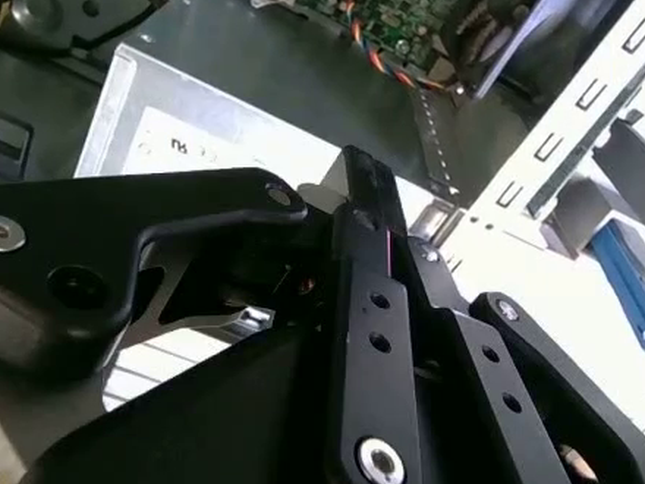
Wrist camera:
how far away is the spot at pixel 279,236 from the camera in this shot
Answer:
10.5 cm
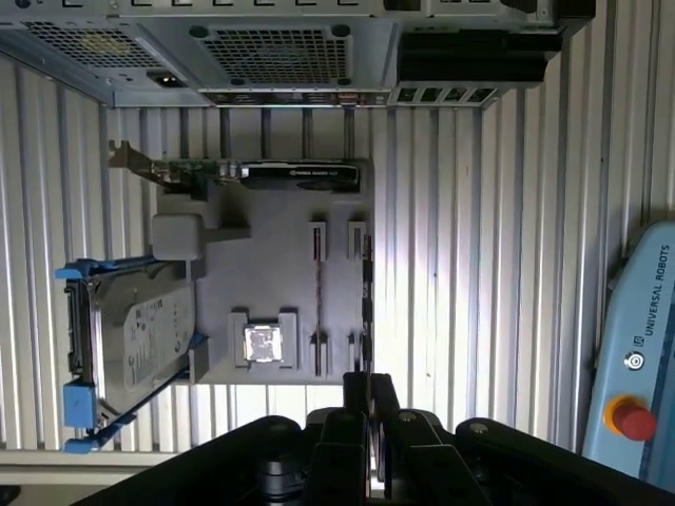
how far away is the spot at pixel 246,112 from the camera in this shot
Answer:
38.9 cm
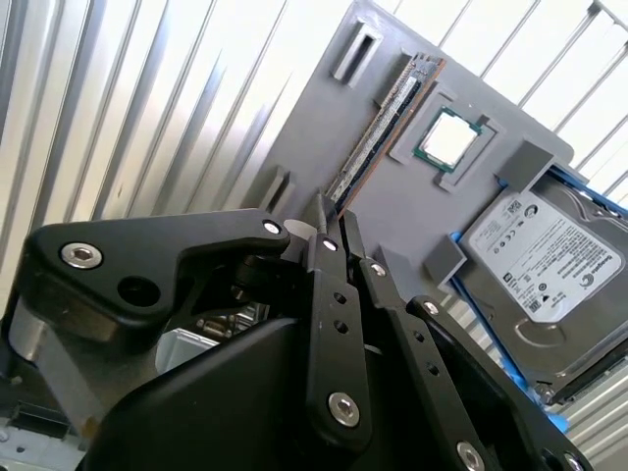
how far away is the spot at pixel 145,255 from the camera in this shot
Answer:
7.4 cm
